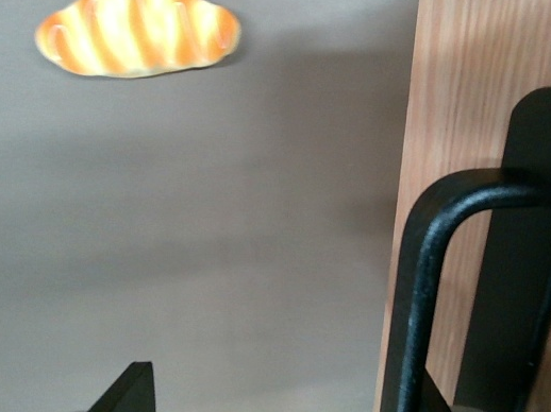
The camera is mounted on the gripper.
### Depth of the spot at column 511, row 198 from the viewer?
10.8 centimetres

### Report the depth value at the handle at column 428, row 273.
10.7 centimetres

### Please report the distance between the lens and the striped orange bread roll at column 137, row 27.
28.5 centimetres

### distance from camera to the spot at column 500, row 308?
12.6 centimetres

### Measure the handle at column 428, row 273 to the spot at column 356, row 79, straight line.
26.7 centimetres

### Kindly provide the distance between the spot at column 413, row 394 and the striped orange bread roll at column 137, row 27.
27.7 centimetres

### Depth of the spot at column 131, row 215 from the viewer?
36.5 centimetres

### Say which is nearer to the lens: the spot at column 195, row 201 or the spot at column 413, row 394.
The spot at column 413, row 394

